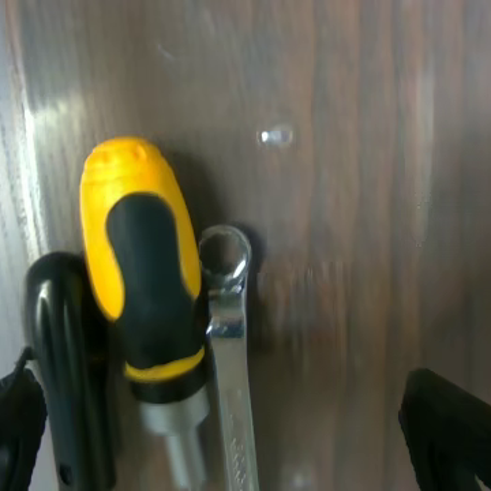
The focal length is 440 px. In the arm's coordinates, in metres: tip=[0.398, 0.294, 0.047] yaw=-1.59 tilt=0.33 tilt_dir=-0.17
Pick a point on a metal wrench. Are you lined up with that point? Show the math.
Metal wrench: at (225, 246)
Going straight down, the gripper lands at: (213, 343)
Offset right in the picture ≈ 0.004 m
Offset up in the picture ≈ 0.029 m
Picture right, in the arm's axes = (cos(yaw), sin(yaw)) = (cos(-1.59), sin(-1.59)) = (-0.019, -1.000)
Picture up, in the arm's axes = (-sin(yaw), cos(yaw)) = (1.000, -0.019)
Move = offset right * picture right + offset up * picture up = 0.004 * (-0.019, -1.000) + 0.029 * (1.000, -0.019) = (0.029, -0.005) m
New position = tip + move = (0.398, 0.294) + (0.029, -0.005) = (0.427, 0.289) m
Length of the move = sqrt(0.029^2 + (-0.005)^2) = 0.029 m
Lined up (within 0.02 m)? 0.029 >= 0.02, so no
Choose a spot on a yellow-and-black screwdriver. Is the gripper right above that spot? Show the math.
Yellow-and-black screwdriver: at (139, 243)
Going straight down, the gripper lands at: (213, 343)
Offset right in the picture ≈ -0.020 m
Offset up in the picture ≈ 0.033 m
Picture right, in the arm's axes = (cos(yaw), sin(yaw)) = (cos(-1.59), sin(-1.59)) = (-0.019, -1.000)
Picture up, in the arm's axes = (-sin(yaw), cos(yaw)) = (1.000, -0.019)
Move = offset right * picture right + offset up * picture up = -0.020 * (-0.019, -1.000) + 0.033 * (1.000, -0.019) = (0.033, 0.019) m
New position = tip + move = (0.398, 0.294) + (0.033, 0.019) = (0.431, 0.313) m
Length of the move = sqrt(0.033^2 + 0.019^2) = 0.038 m
Lined up (within 0.02 m)? 0.038 >= 0.02, so no
